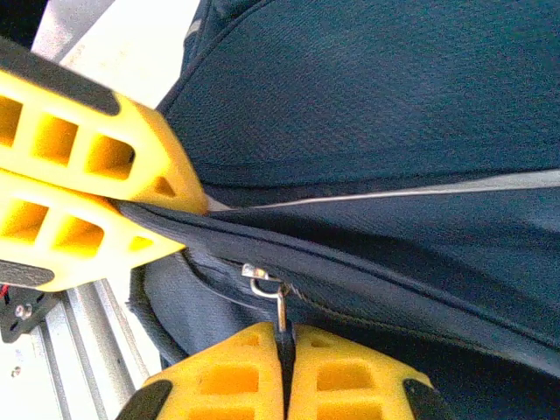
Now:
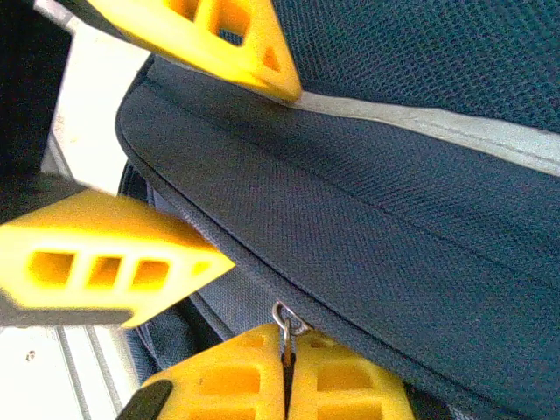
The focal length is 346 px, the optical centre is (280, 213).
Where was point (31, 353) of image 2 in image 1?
[17, 368]
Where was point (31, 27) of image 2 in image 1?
moved
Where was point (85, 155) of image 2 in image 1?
hidden
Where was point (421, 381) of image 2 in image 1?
on the gripper
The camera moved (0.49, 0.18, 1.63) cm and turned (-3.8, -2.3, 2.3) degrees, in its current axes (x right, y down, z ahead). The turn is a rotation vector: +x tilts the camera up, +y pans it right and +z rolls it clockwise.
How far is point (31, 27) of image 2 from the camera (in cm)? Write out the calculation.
In image 1: it moved, so can't triangulate
Depth by eye: about 9.6 cm
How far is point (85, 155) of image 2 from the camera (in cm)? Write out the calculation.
In image 1: hidden, so can't triangulate
Depth by eye: about 34.4 cm
